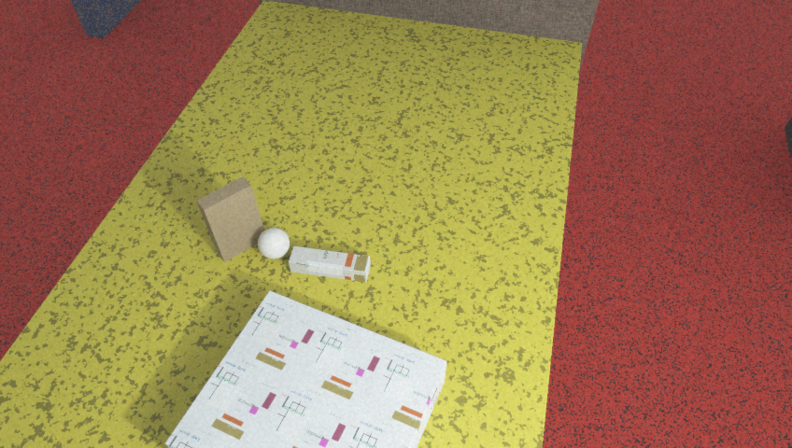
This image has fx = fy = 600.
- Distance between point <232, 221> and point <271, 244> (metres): 0.063 metres
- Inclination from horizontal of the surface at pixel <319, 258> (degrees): 0 degrees
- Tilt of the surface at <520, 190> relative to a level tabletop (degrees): 0 degrees
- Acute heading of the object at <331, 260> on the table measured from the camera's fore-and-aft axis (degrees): 80 degrees
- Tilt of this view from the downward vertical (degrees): 39 degrees
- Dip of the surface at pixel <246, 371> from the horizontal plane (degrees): 0 degrees
